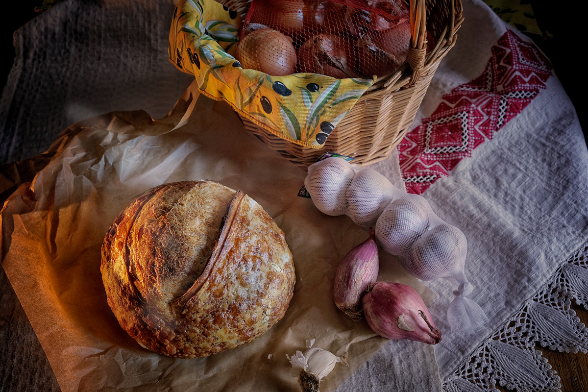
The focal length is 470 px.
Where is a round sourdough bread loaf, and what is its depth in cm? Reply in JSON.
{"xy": [196, 269], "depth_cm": 46.0}
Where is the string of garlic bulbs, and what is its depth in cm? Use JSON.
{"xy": [400, 229], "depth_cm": 50.3}
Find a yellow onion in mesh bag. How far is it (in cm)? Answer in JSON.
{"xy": [267, 52], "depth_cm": 53.2}
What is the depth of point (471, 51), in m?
0.708
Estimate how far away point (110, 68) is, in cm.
76.4
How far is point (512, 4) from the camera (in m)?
0.744
